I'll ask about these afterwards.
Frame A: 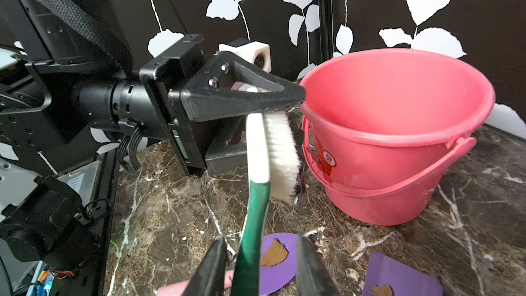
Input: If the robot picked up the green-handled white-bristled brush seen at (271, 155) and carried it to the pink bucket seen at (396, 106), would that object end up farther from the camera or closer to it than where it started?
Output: farther
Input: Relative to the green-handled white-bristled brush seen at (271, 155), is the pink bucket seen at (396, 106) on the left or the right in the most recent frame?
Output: right
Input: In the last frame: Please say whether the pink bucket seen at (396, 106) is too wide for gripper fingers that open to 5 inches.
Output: yes
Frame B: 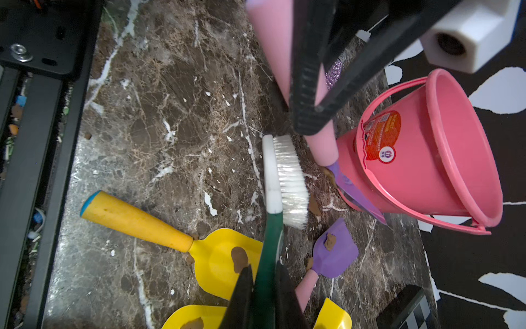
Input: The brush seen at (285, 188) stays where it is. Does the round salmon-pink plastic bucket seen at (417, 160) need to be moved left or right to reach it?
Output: left
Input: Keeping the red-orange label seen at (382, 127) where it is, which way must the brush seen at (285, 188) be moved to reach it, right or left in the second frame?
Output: right
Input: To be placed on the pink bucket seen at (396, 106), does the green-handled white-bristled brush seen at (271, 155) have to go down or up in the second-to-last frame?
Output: up
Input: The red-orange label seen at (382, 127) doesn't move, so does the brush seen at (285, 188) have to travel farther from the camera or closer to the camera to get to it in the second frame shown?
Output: farther
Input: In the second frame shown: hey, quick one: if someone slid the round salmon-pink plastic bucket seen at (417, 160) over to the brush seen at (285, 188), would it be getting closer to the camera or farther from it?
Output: closer
